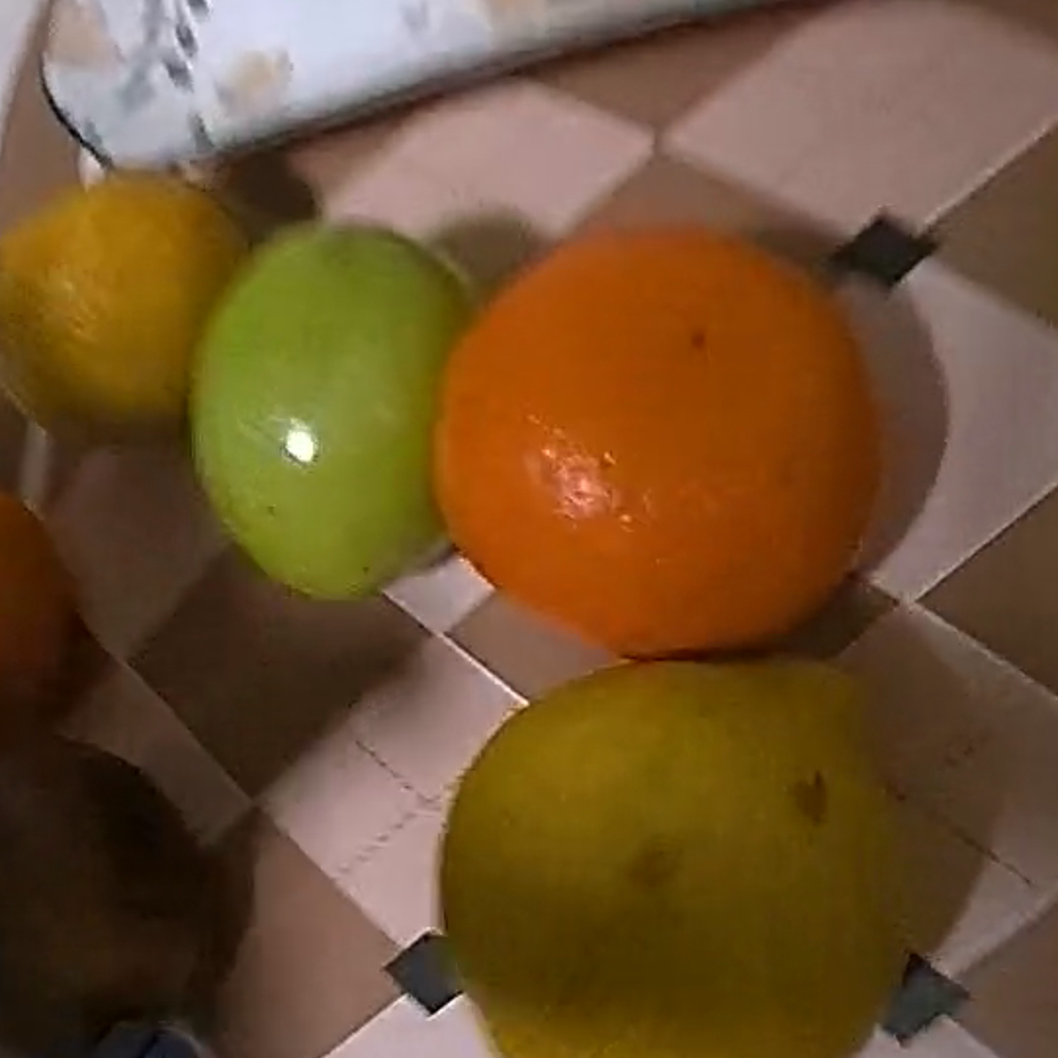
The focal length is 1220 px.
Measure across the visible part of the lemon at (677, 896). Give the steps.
Real span ≈ 5.8 cm
Edges: (439, 926), (904, 868)
Span in pixels = sqrt((904 - 439)^2 + (926 - 868)^2) = 469 px
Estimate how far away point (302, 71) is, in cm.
22.5
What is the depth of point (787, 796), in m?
0.140
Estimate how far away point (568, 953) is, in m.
0.137
